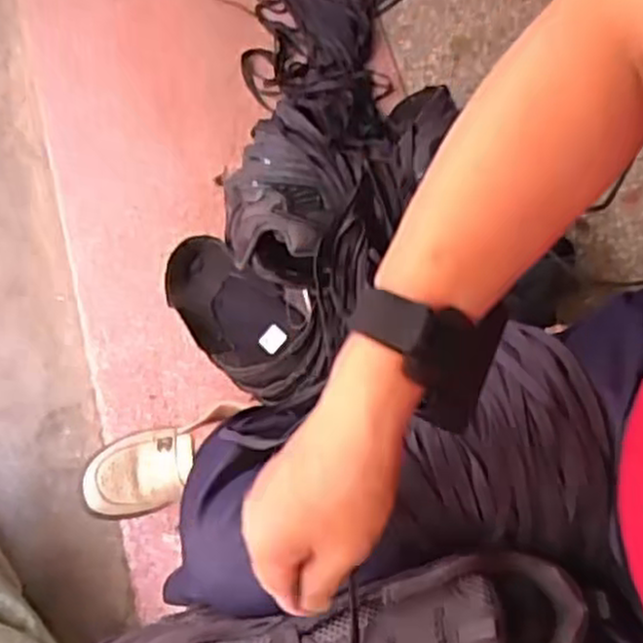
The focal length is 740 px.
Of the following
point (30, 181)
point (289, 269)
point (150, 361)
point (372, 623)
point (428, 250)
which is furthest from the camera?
point (30, 181)

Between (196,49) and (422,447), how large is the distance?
2.998 ft

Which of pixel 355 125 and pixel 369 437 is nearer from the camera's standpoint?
pixel 369 437

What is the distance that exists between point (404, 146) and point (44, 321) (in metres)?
0.54

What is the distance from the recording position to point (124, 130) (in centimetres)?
112.5

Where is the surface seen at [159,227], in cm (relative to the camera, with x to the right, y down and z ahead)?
(-21.4, -12.5, 106.5)

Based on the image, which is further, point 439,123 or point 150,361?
point 150,361

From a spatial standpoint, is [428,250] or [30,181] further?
[30,181]

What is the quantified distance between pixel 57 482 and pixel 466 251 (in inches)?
31.07

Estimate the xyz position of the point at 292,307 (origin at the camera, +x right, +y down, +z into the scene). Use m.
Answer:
(-0.030, -0.015, 0.897)

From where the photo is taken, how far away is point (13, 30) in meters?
1.21

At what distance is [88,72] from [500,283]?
3.308ft

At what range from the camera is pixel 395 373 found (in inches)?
12.47

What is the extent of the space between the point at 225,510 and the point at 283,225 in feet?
1.24

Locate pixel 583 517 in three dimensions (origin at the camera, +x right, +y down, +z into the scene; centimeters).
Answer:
(15.8, 11.8, 42.4)

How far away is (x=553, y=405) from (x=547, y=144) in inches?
7.25

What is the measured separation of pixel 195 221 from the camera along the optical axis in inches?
41.72

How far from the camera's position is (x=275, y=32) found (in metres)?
1.16

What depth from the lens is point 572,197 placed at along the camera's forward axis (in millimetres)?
310

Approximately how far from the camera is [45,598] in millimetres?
913

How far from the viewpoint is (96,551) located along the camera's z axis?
92.3 cm

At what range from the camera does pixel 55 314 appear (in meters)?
1.04

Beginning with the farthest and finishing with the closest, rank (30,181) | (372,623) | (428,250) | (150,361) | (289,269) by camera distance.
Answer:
1. (30,181)
2. (150,361)
3. (289,269)
4. (372,623)
5. (428,250)
